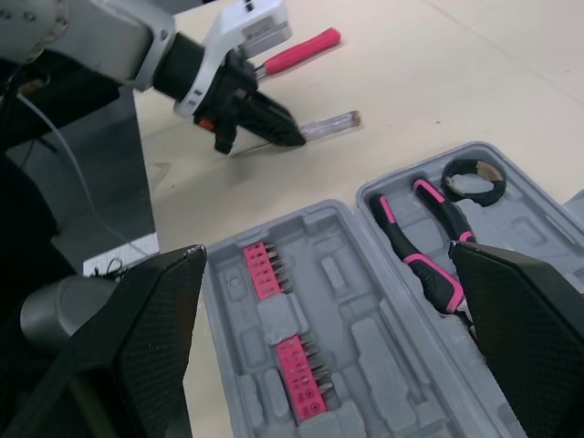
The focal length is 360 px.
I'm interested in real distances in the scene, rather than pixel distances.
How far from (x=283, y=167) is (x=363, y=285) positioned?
0.467ft

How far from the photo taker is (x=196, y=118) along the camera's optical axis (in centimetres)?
29.8

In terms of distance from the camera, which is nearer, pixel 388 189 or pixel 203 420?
pixel 203 420

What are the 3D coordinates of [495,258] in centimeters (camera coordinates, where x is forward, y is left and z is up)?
(8.0, -4.6, -0.9)

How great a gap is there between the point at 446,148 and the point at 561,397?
29.1cm

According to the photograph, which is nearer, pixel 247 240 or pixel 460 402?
pixel 460 402

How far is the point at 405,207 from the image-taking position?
0.278 m

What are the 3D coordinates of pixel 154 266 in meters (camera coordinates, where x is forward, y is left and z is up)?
(0.076, 0.030, -0.010)

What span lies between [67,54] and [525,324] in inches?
11.52

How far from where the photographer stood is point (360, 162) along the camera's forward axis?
0.324m

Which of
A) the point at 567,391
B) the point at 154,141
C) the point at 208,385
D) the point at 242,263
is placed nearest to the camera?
the point at 567,391

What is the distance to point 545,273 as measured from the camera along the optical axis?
70 millimetres

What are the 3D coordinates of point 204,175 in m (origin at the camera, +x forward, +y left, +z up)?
(0.348, 0.087, 0.043)

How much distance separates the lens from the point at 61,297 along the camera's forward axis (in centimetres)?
33.9

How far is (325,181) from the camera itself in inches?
12.53

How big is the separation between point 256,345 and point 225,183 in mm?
161

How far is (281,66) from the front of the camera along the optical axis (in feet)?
1.360

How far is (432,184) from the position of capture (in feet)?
0.900

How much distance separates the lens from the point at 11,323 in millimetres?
329

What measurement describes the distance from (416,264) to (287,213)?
11.3 cm

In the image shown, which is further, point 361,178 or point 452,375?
point 361,178

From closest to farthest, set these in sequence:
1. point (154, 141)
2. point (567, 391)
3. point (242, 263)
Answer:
point (567, 391), point (242, 263), point (154, 141)

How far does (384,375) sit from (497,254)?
0.500 feet
